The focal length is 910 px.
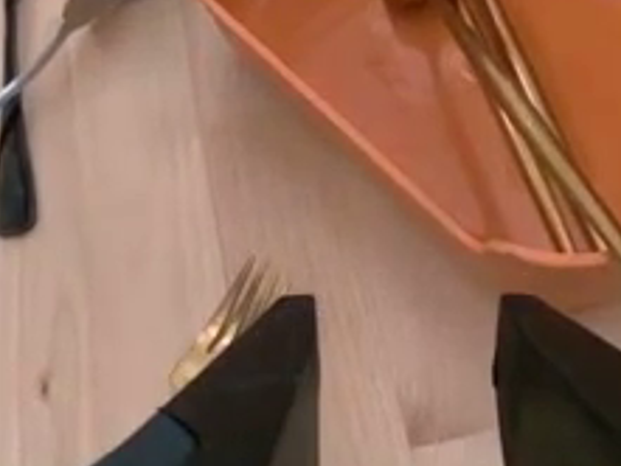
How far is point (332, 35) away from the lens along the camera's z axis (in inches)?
13.30

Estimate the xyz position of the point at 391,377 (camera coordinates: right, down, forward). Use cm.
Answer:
(2.5, 4.4, 28.3)

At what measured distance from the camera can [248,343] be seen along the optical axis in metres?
0.09

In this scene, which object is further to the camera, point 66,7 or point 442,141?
point 66,7

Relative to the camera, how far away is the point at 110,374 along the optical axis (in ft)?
0.97

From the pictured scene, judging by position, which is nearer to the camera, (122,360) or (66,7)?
(122,360)

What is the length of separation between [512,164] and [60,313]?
160 mm

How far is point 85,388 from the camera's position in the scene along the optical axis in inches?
11.66

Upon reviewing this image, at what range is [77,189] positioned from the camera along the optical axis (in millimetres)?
328

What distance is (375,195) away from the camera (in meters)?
0.31

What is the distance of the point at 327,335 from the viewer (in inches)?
11.48

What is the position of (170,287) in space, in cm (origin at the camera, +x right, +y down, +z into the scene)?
(-4.7, 1.8, 30.6)

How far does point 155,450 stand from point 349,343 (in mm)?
222

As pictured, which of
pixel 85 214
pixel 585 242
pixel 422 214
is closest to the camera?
pixel 422 214

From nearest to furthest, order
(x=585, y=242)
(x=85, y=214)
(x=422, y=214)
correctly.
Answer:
1. (x=422, y=214)
2. (x=585, y=242)
3. (x=85, y=214)

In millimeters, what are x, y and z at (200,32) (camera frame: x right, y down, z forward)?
(-42, -78, 350)

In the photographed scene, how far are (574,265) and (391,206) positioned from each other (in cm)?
10.3

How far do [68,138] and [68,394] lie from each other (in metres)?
0.10

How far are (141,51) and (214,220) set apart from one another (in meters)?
0.08

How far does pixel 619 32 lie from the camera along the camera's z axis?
1.048 ft

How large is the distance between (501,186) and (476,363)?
0.06m

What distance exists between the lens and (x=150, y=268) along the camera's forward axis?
310 mm

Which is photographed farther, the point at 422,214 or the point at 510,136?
the point at 510,136
